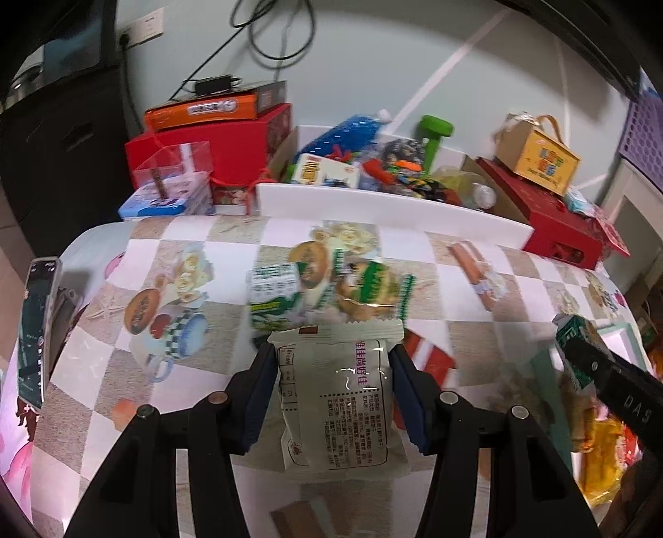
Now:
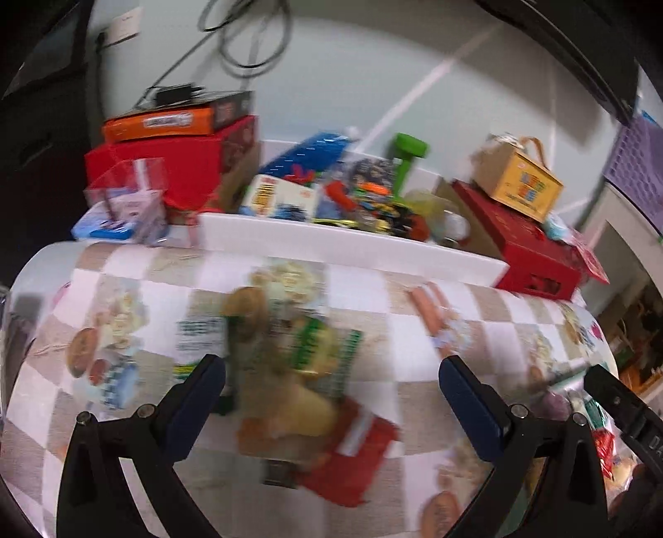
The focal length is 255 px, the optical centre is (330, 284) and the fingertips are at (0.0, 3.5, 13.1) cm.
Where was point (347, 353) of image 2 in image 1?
[404, 293]
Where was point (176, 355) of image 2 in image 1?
[250, 297]
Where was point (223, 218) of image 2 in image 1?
[280, 186]
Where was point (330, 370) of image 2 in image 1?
[392, 304]
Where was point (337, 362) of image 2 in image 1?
[396, 300]
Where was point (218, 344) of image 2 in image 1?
[291, 283]
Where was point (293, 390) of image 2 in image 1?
[362, 320]
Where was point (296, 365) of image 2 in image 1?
[363, 300]
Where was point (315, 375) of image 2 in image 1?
[381, 308]
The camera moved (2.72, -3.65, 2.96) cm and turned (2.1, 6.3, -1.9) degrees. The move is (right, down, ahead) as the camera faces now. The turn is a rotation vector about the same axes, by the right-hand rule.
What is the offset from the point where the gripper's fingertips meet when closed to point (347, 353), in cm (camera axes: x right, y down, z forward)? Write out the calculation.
Match in image 1: (404, 293)
Lens distortion: small
Corrected for the turn = (404, 293) rotated by (-2.1, -6.3, 1.9) degrees = (374, 304)
Shift in y = 304 - 353 = -49 px
Pixels from centre = 304 - 284 = 20 px
Depth = (focal length * move down - pixels from centre * move ahead) / shift = (255 * (-3.65) - 20 * 2.96) / (-49) = (-930.75 - 59.2) / (-49) = -989.95 / (-49) = 20.2 cm
Right of the camera = (x - centre x) * depth / focal length = (347 - 330) * 20.2 / 255 = 1.3 cm
Down from the camera = (y - centre y) * depth / focal length = (353 - 284) * 20.2 / 255 = 5.5 cm
From the fingertips = (right, down, depth) - fingertips = (1.3, 5.5, 20.2) - (0.0, 3.5, 13.1) = (1.3, 2.0, 7.1) cm
Would the fingertips close on that exact spot? no
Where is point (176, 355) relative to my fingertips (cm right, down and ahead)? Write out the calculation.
Match in image 1: (250, 297)
Lens distortion: too large to triangulate
Estimated depth: about 15.2 cm
Right of the camera: about -10.9 cm
Down from the camera: about 5.0 cm
From the fingertips = (right, down, depth) - fingertips = (-10.9, 5.0, 15.2) - (0.0, 3.5, 13.1) = (-10.9, 1.5, 2.1) cm
Would the fingertips close on that exact spot? no
